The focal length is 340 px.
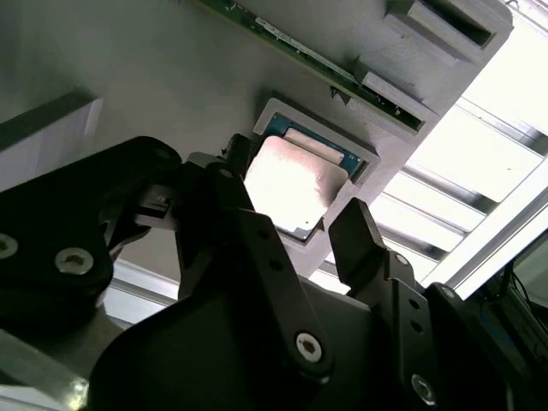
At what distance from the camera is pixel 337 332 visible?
0.076 meters

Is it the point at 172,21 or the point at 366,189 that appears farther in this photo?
the point at 366,189

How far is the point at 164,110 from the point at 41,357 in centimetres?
12.6

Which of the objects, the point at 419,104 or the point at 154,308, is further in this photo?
the point at 154,308

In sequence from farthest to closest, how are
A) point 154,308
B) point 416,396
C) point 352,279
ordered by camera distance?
1. point 154,308
2. point 352,279
3. point 416,396

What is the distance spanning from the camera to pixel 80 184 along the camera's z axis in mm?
79

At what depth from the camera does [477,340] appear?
9.0 cm

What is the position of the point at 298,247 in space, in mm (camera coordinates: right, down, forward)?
(14, 23, 183)

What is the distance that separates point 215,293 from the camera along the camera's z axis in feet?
0.243

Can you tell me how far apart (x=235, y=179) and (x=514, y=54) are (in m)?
0.136

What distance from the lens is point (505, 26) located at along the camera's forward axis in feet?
0.377

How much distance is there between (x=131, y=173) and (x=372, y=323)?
0.241 feet

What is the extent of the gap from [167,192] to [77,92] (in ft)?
0.312

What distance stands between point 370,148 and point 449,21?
58 mm

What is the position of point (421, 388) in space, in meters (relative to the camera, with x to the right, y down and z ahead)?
(0.029, 0.035, 0.065)

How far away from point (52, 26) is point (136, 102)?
43mm

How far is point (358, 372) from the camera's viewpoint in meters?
0.069

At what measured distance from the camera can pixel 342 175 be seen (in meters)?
0.157

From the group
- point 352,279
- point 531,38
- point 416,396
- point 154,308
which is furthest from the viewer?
point 154,308

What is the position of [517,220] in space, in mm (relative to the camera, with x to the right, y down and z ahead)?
(140, 10, 192)

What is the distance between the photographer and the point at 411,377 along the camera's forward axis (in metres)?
0.066

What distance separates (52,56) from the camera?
148 mm

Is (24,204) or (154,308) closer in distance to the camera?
(24,204)
